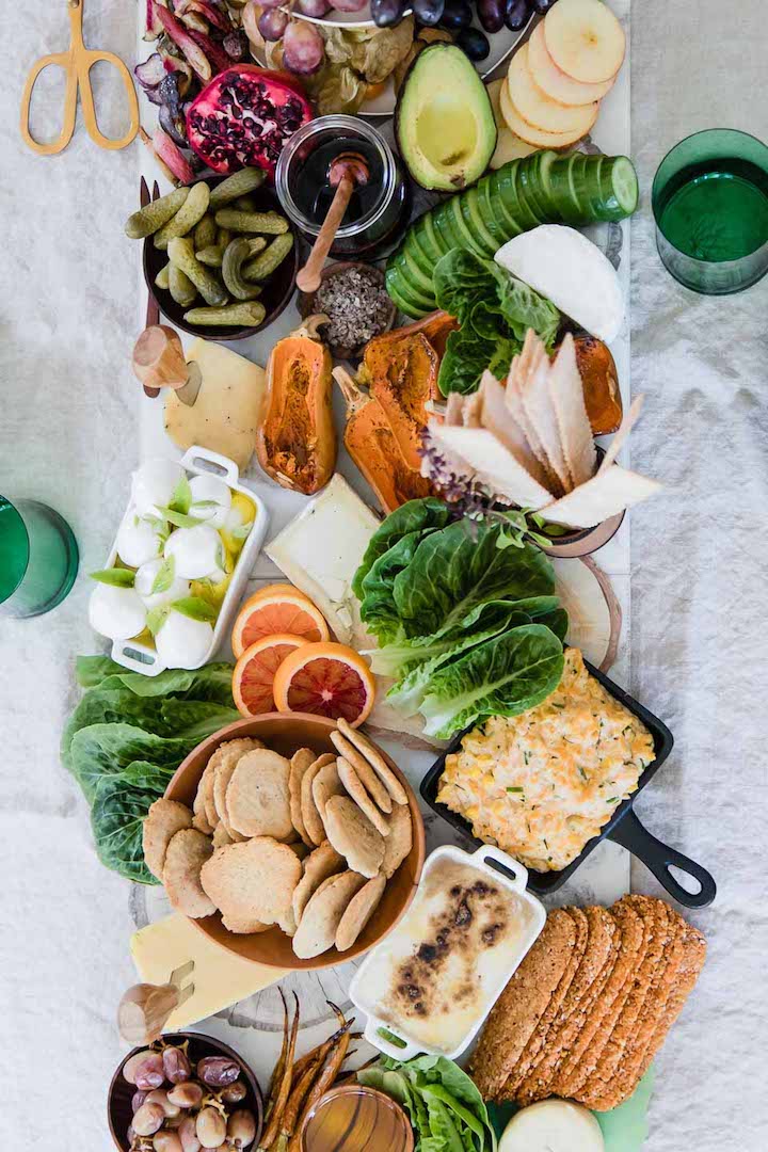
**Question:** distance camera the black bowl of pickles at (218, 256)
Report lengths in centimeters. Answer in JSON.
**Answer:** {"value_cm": 111.9}

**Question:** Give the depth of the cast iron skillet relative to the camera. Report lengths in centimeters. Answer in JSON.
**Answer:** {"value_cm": 110.2}

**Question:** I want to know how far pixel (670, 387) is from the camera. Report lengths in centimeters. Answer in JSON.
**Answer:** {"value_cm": 115.6}

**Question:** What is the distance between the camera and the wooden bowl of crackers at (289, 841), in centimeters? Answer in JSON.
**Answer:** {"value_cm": 106.4}

